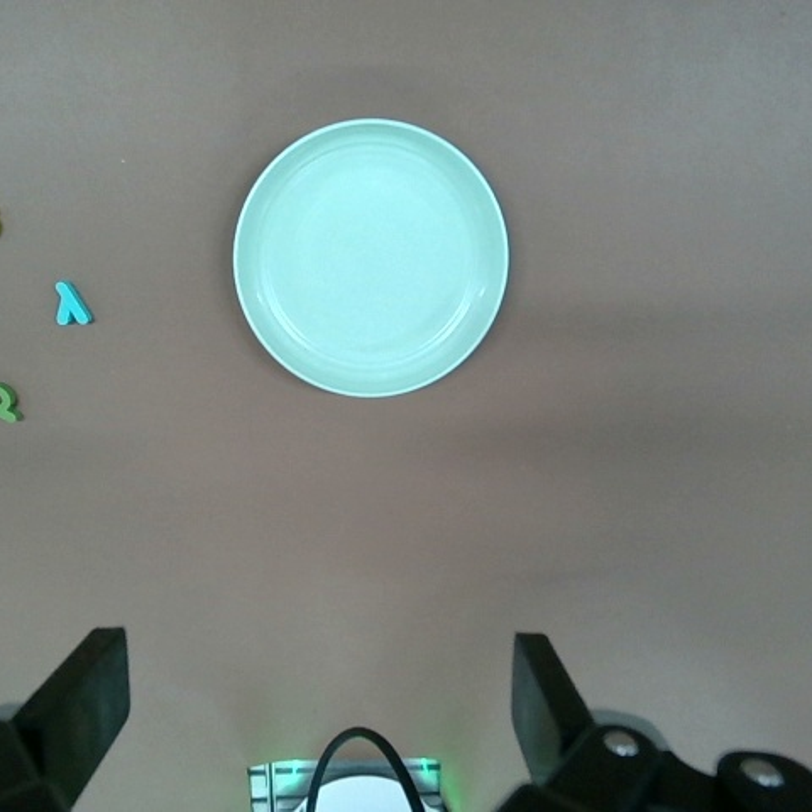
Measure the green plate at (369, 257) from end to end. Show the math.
Real span ≈ 20.0 cm
Opposite edges: (370, 119), (370, 398)
Span in the image = 398 - 119 = 279 px
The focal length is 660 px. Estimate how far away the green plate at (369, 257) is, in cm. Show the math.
Depth = focal length · real span / span in the image = 660 · 20.0 / 279 = 47.3 cm
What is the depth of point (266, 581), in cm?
58.9
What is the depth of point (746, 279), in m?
0.512
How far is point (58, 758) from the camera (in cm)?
11.6
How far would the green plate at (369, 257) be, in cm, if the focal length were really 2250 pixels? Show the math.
Depth = focal length · real span / span in the image = 2250 · 20.0 / 279 = 161.3 cm
